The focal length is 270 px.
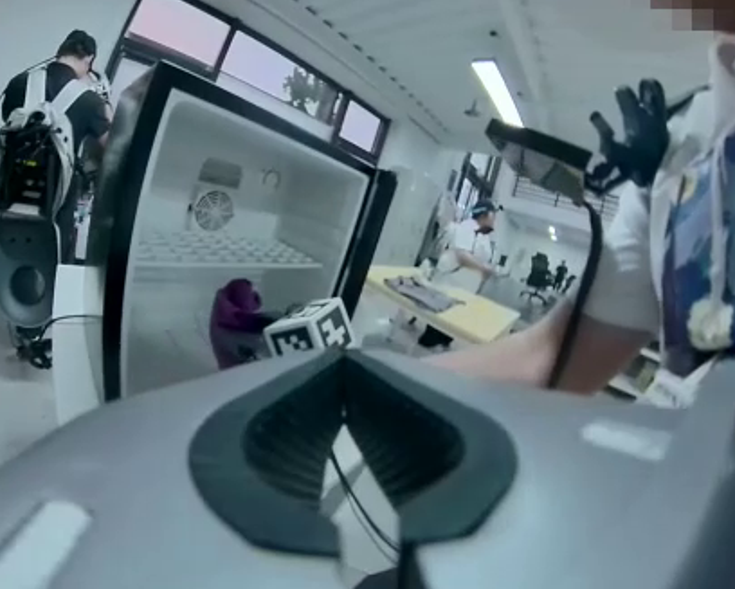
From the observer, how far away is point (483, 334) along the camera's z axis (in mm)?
1207

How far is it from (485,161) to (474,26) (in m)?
3.504

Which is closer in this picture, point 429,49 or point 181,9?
point 181,9

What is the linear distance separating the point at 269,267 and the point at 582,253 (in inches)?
218.15

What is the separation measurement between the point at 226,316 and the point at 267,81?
8.745 feet

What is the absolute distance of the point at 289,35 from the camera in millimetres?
1640

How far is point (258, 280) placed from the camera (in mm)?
589

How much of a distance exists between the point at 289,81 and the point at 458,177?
10.983 feet

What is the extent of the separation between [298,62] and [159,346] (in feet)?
9.507

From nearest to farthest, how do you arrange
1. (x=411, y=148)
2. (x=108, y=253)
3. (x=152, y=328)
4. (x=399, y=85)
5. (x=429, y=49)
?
(x=108, y=253) < (x=152, y=328) < (x=429, y=49) < (x=399, y=85) < (x=411, y=148)

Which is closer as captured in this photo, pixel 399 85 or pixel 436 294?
pixel 436 294

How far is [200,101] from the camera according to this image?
0.585ft

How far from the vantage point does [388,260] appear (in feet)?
11.379

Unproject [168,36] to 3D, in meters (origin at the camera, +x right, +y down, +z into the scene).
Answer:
(-1.568, -1.947, 1.161)

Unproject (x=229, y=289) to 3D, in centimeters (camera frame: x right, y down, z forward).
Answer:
(-19.7, -0.1, 36.8)

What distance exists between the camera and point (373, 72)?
7.638 feet

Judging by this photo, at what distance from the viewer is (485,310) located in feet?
5.255

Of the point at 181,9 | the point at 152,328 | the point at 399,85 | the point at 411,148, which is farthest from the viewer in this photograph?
the point at 411,148

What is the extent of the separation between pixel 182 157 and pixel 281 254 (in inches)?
9.37

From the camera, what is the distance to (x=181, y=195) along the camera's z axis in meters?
0.359

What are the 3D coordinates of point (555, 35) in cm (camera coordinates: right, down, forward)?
(136.8, -160.6, 112.2)

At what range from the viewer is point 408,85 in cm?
260.2

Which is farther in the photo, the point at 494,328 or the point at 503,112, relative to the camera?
the point at 503,112
